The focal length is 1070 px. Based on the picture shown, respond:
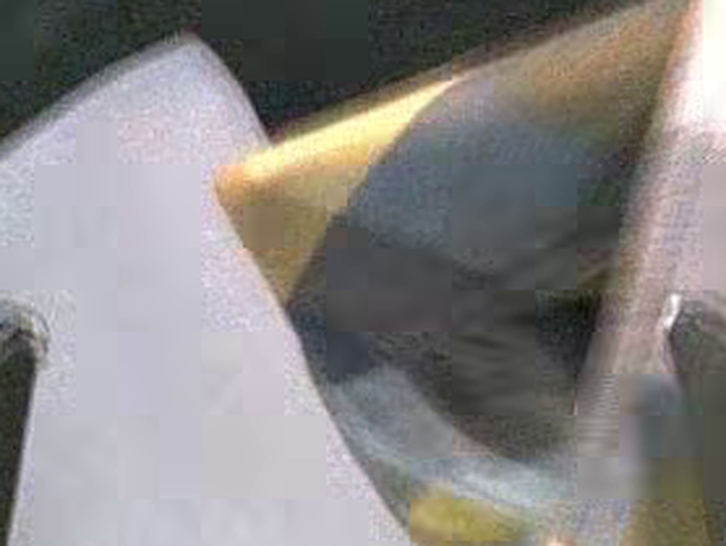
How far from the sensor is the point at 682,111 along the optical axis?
0.371ft

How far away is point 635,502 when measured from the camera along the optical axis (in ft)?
0.44

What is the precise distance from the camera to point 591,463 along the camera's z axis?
0.13 meters

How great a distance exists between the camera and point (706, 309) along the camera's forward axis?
10.8 cm

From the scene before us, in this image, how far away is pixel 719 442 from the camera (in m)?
0.10

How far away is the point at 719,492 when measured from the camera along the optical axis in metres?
0.10

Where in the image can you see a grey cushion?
[152, 440]

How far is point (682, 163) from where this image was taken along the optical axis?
115mm

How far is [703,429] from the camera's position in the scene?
102 mm
